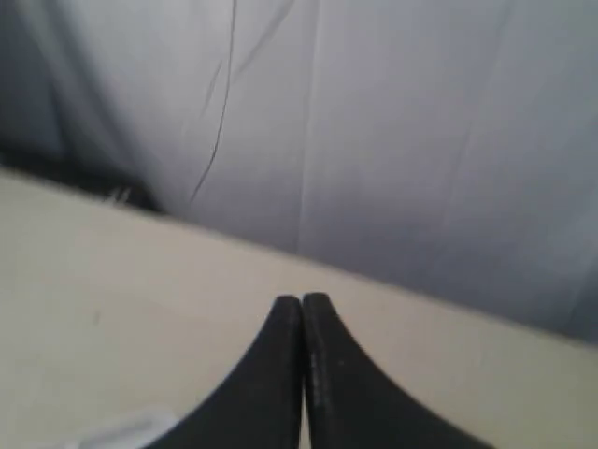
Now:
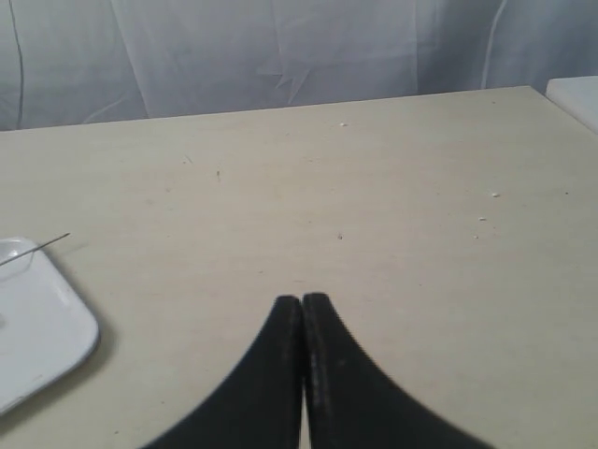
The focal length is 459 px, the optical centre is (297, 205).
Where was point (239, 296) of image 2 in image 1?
out of view
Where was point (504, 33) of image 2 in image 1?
out of view
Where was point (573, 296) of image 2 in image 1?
out of view
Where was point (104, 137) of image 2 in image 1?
[263, 277]
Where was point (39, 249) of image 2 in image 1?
hidden
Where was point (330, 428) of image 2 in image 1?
on the gripper
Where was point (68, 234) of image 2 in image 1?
hidden
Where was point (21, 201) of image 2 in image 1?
[186, 344]
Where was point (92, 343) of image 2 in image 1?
out of view
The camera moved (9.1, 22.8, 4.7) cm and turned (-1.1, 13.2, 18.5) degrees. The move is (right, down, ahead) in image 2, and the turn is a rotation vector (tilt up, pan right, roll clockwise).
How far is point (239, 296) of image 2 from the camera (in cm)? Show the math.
Same point in image 1: out of view, so can't triangulate
Estimated depth ~ 36.0 cm
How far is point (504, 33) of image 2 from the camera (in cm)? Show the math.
Same point in image 1: out of view, so can't triangulate
Estimated depth ~ 72.0 cm
